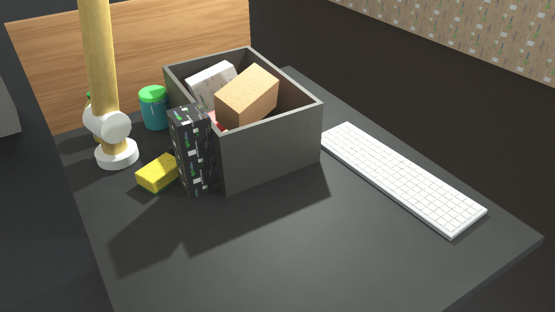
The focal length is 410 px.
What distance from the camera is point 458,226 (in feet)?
2.767

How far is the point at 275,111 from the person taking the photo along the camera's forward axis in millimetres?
1149

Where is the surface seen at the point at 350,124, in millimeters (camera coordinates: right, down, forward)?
(205, -87, 1142)

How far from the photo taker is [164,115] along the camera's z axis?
1.127 meters

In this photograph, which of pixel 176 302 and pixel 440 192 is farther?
pixel 440 192

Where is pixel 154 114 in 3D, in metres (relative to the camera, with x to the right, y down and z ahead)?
(-0.334, -0.114, 1.111)

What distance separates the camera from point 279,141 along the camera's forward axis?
36.53 inches

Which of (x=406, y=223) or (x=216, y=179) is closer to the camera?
(x=406, y=223)

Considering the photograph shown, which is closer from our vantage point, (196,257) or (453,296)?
(453,296)

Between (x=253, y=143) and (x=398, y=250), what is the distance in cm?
37.2

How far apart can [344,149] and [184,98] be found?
0.421m

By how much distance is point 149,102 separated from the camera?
1092mm

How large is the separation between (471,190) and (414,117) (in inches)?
64.04

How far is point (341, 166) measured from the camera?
3.347 feet

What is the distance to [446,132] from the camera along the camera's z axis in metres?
2.375

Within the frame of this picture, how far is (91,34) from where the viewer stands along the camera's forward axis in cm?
84.9

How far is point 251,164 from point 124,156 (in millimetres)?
329

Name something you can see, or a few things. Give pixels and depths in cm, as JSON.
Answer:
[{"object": "box", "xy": [210, 83], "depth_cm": 102.6}, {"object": "jar", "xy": [154, 107], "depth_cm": 109.9}, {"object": "sponge", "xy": [158, 174], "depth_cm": 94.5}, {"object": "keyboard", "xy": [402, 181], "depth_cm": 95.1}]
